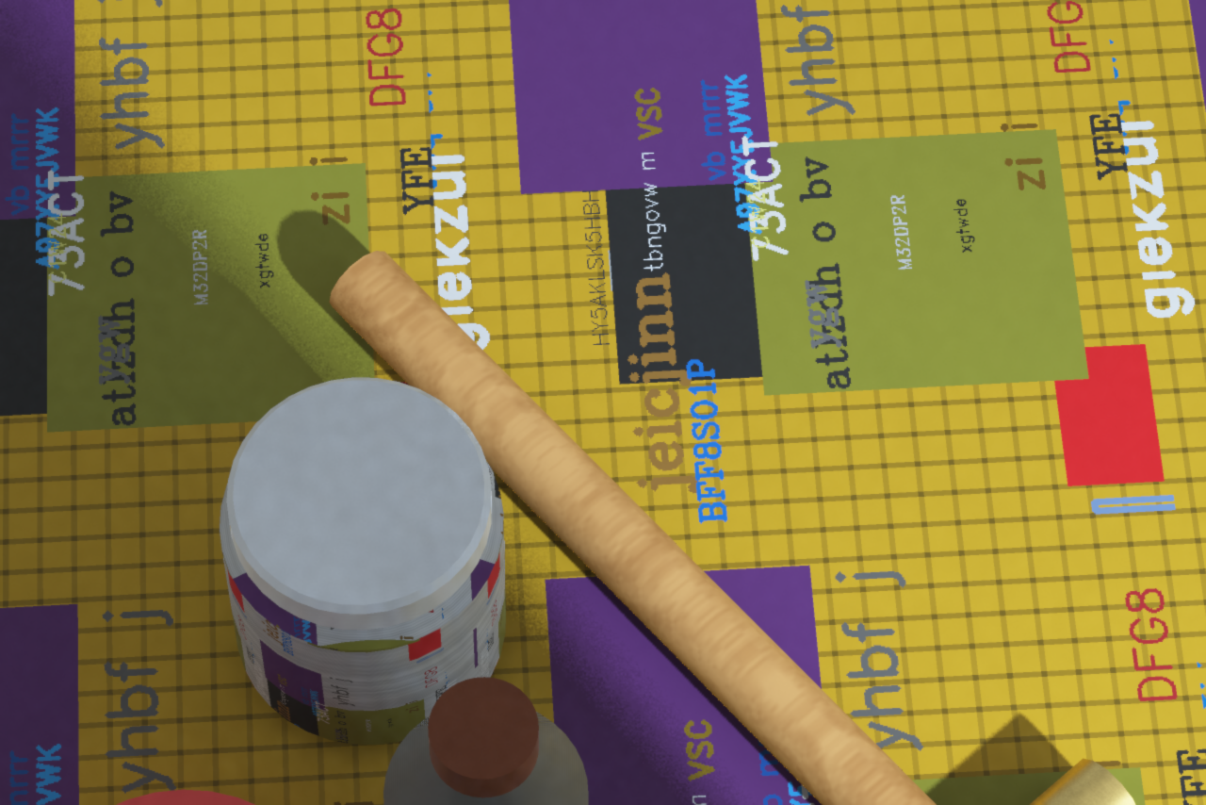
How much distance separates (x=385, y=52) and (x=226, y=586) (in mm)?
204

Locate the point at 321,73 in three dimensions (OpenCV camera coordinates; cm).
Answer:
(-9.4, -11.1, 141.4)

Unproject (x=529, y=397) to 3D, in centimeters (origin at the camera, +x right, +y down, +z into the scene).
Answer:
(-2.3, -0.2, 133.5)

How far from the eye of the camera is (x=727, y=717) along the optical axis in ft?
4.284

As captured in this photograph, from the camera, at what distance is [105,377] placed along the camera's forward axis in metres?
1.359

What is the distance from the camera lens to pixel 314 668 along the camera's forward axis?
124.9 centimetres

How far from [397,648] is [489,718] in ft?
0.333

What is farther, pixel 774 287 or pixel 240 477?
pixel 774 287

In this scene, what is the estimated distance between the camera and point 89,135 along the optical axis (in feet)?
4.599

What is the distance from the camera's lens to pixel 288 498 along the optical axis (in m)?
1.233

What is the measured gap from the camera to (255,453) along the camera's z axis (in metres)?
1.239

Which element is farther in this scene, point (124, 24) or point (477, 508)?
point (124, 24)

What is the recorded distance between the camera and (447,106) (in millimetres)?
1408

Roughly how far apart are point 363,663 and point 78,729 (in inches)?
4.46

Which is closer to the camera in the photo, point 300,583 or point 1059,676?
point 300,583

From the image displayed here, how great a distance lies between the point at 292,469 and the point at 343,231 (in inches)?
6.58

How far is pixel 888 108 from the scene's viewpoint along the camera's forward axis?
1.410 m

